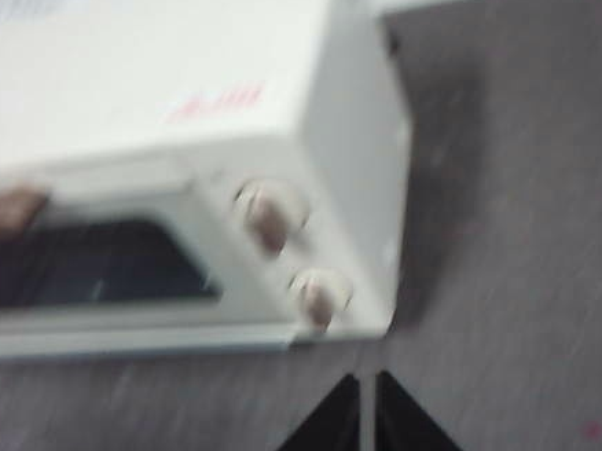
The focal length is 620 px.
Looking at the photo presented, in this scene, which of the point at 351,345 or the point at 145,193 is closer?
the point at 145,193

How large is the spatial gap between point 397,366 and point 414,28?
41.4 centimetres

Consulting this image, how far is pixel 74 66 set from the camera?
379mm

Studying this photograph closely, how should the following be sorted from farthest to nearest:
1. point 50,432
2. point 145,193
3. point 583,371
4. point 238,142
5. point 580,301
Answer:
point 50,432 → point 580,301 → point 583,371 → point 145,193 → point 238,142

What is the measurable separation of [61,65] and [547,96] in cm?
38.2

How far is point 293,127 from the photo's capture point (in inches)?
10.73

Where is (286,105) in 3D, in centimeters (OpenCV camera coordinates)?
(-0.6, -5.4, 28.0)

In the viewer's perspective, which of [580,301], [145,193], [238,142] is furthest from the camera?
[580,301]

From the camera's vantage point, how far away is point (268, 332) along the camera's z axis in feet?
1.369

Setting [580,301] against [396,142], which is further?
[396,142]

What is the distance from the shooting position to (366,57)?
0.381 metres

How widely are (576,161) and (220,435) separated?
0.331m

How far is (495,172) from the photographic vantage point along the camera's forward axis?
1.606 feet

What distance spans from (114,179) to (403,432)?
0.256m

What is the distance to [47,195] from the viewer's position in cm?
33.6

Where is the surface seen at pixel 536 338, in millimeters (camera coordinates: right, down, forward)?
(150, 72, 381)

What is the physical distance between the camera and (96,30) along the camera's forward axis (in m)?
0.404

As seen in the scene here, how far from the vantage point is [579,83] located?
0.525 meters

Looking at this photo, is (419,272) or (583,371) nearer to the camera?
(583,371)

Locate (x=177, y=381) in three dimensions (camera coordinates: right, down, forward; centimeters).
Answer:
(-8.9, 11.3, 45.9)

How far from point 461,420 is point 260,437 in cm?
13.1

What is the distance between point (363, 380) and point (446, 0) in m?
0.471

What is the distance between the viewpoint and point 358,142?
350 mm
